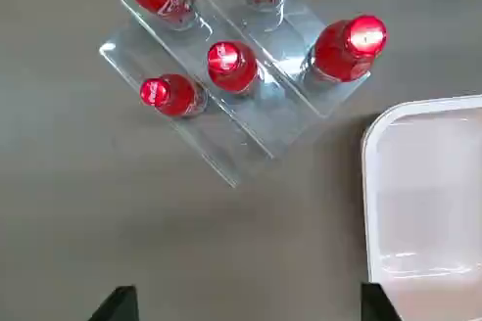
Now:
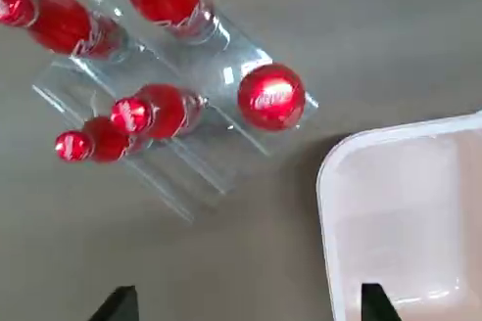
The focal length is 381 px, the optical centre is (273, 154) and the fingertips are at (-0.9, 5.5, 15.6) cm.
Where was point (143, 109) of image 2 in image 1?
[236, 53]
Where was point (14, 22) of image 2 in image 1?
out of view
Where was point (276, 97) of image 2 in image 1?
[371, 38]
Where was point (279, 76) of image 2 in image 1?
[371, 22]
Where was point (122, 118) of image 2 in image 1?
[218, 59]
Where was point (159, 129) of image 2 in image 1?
[236, 80]
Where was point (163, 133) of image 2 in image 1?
[236, 86]
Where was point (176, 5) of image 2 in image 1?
out of view
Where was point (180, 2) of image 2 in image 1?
out of view
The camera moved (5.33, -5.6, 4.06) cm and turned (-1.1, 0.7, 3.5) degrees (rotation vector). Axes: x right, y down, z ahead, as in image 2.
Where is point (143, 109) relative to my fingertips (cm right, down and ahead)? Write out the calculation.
In image 1: (236, 53)
Lens distortion: small
Without the rotation = (236, 53) rotated by (1.1, -0.7, -3.5) degrees = (225, 48)
Parallax in x = 225 - 143 = 82 px
Pixels from centre = 225 - 273 = -48 px
Depth = (focal length * move right - pixels from centre * move ahead) / parallax = (381 * 5.33 - (-48) * 4.06) / 82 = (2030.73 - (-194.88)) / 82 = 2225.61 / 82 = 27.1 cm
Right of the camera = (x - centre x) * depth / focal length = (143 - 273) * 27.1 / 381 = -9.2 cm
Down from the camera = (y - centre y) * depth / focal length = (109 - 154) * 27.1 / 381 = -3.2 cm
From the fingertips = (right, down, depth) - fingertips = (-9.2, -3.2, 27.1) - (-0.9, 5.5, 15.6) = (-8.3, -8.7, 11.5) cm
Is that point where the fingertips would close? no
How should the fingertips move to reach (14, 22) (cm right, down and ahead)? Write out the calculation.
In image 1: out of view, so can't triangulate
Estimated depth ~ 26.8 cm
Right of the camera ~ -18.5 cm
Down from the camera ~ -9.4 cm
From the fingertips = (right, down, depth) - fingertips = (-18.5, -9.4, 26.8) - (-0.9, 5.5, 15.6) = (-17.6, -14.9, 11.2) cm
Is that point where the fingertips would close? no
